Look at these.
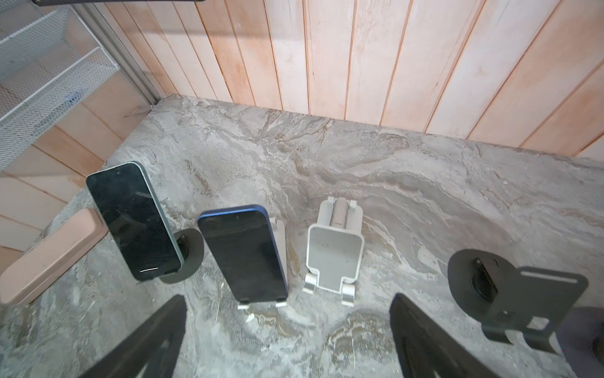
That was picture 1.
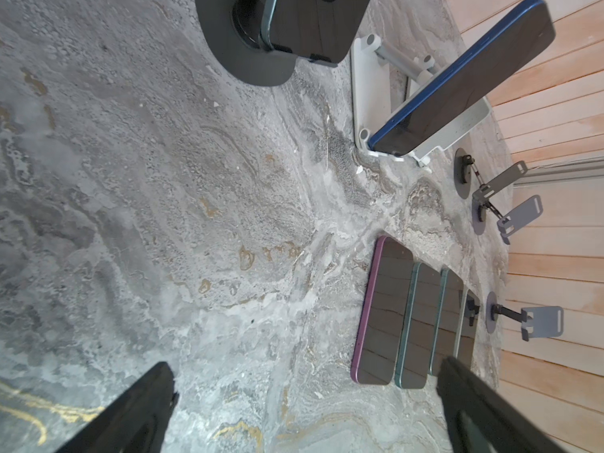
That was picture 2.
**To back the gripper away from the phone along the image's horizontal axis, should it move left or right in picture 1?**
right

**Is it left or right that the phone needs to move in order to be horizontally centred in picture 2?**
left

